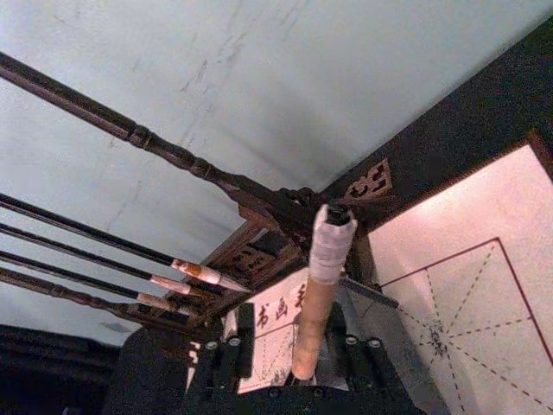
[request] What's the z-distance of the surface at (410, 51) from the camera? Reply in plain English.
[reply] The estimated depth of the surface at (410, 51) from the camera is 27.2 cm.
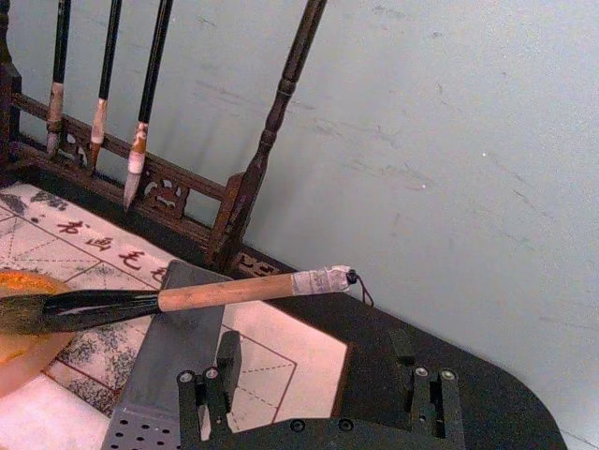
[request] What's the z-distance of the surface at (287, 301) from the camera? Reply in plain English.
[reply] The estimated depth of the surface at (287, 301) from the camera is 39.1 cm.
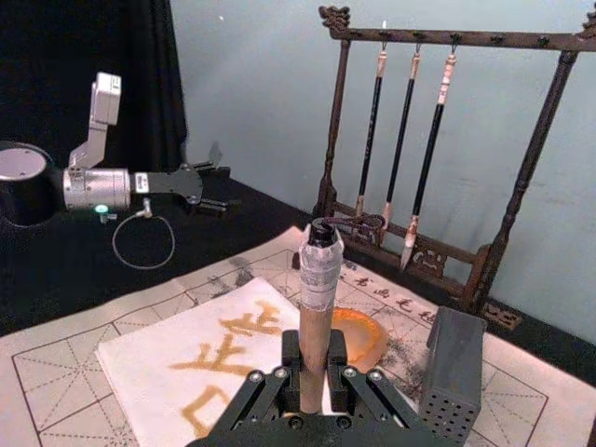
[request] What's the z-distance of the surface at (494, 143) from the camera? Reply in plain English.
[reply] The estimated depth of the surface at (494, 143) from the camera is 49.6 cm.
